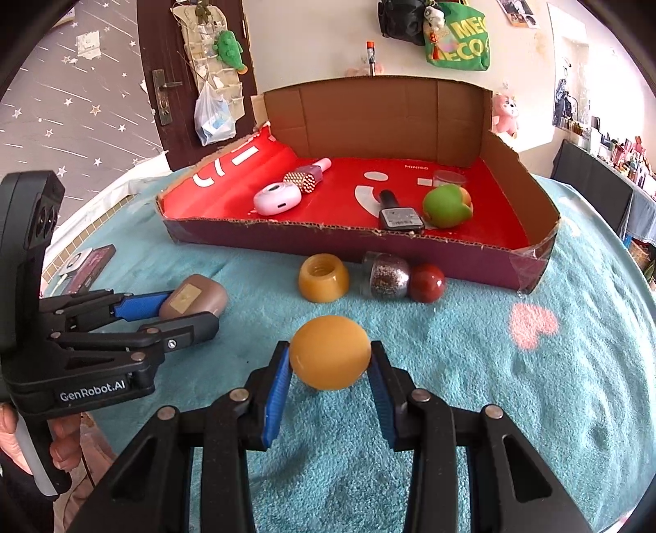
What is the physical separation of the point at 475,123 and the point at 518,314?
0.956 feet

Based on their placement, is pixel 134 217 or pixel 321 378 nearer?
pixel 321 378

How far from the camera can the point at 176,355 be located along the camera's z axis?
0.491ft

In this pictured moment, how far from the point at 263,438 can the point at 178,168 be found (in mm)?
1104

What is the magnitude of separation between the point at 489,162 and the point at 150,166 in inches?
37.22

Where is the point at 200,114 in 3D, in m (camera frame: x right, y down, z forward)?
(-0.553, -0.734, 0.795)

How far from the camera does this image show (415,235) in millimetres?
144

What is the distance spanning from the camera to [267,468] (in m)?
0.097

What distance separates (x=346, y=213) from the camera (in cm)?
24.4

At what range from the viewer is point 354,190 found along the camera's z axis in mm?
282

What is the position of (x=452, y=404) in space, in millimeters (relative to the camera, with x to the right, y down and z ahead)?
(65, 63, 110)

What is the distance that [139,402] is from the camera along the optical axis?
4.81 inches

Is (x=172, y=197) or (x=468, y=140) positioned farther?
(x=468, y=140)

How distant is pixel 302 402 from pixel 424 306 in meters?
0.098

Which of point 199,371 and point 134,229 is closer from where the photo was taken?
point 199,371

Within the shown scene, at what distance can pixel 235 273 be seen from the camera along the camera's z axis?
0.671 feet

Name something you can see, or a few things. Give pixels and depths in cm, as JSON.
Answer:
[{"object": "shallow cardboard box", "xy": [312, 238], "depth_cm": 17.8}, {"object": "dark bottle", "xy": [396, 211], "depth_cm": 20.2}, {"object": "polished red ball", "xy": [427, 283], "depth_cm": 14.8}, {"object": "green rounded toy", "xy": [445, 207], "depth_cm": 19.7}, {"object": "glitter-filled bottle", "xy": [386, 274], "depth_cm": 15.3}]

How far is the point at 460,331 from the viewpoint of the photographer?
0.141 metres
